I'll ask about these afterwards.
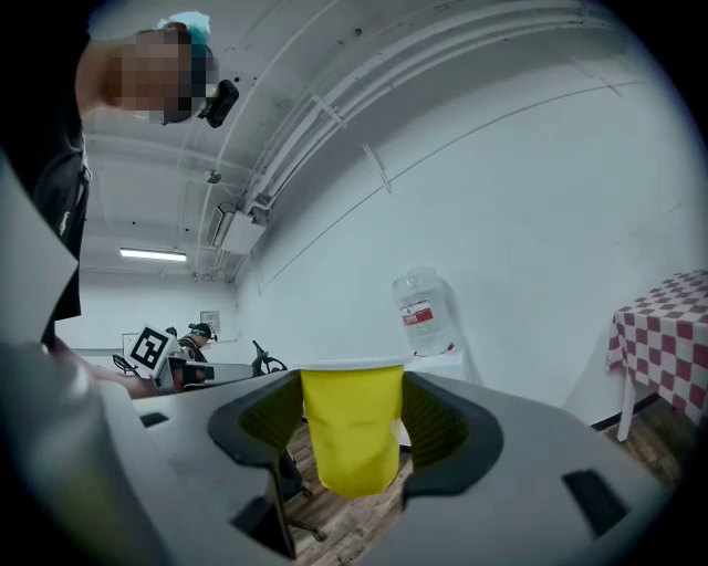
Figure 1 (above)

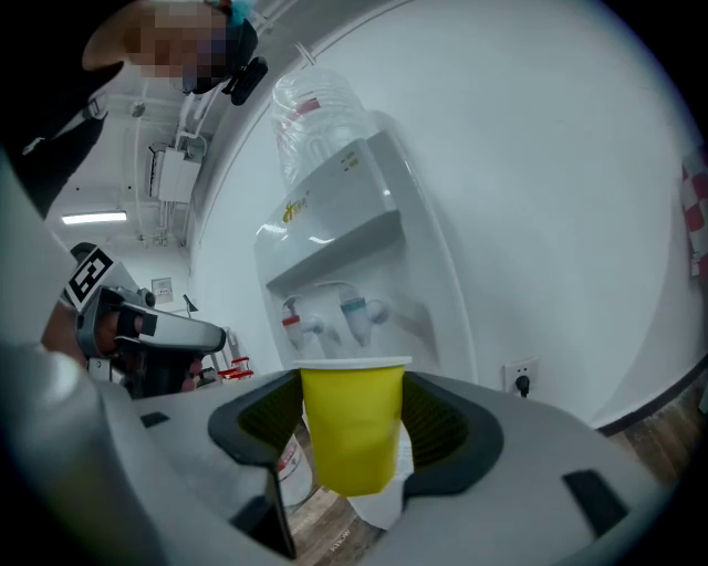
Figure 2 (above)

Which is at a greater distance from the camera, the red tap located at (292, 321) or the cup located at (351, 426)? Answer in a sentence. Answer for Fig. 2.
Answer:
Of the pair the red tap located at (292, 321) and the cup located at (351, 426), the one farther out is the red tap.
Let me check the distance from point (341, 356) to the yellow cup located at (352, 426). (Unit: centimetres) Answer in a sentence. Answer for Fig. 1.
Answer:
The distance separating point (341, 356) and the yellow cup located at (352, 426) is roughly 144 centimetres.
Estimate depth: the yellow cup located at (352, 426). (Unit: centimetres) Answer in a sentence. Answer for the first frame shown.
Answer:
The camera is separated from the yellow cup located at (352, 426) by 8 centimetres.
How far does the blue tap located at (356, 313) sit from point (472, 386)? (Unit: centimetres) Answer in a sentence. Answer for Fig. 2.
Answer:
The 3D distance between point (472, 386) and the blue tap located at (356, 313) comes to 11 centimetres.
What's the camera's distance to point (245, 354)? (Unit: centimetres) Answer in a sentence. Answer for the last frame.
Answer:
Along the camera's viewing axis, point (245, 354) is 116 centimetres out.
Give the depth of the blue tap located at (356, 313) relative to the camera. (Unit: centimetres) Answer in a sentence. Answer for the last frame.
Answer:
The camera sees the blue tap located at (356, 313) at a depth of 15 centimetres.
